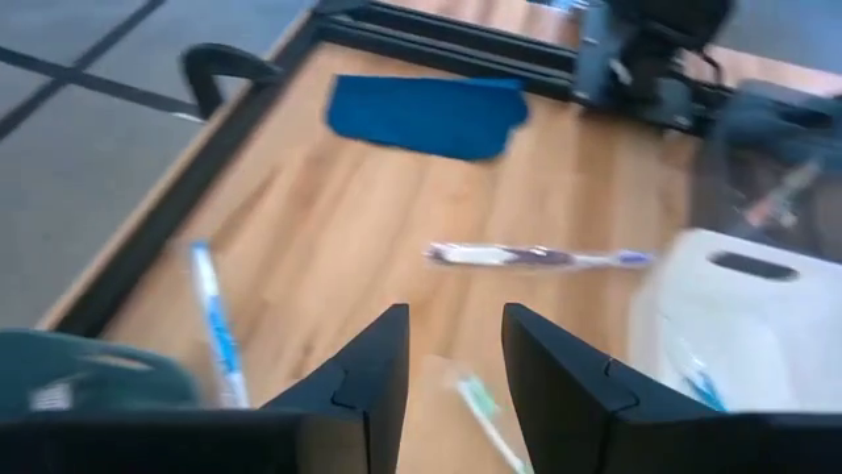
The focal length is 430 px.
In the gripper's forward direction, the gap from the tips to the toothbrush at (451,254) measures 23.7 centimetres.
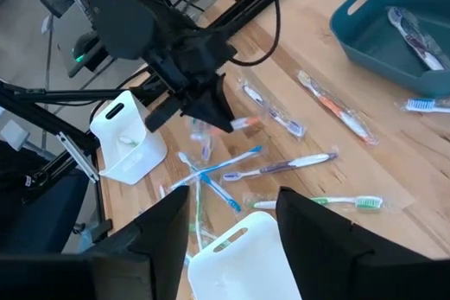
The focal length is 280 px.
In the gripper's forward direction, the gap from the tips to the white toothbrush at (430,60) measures 31.7 centimetres.
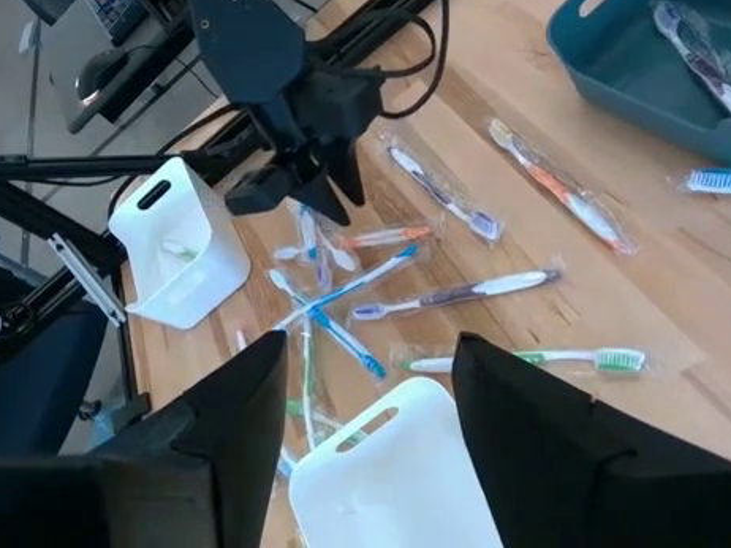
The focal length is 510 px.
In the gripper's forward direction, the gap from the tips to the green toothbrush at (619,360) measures 22.1 centimetres.
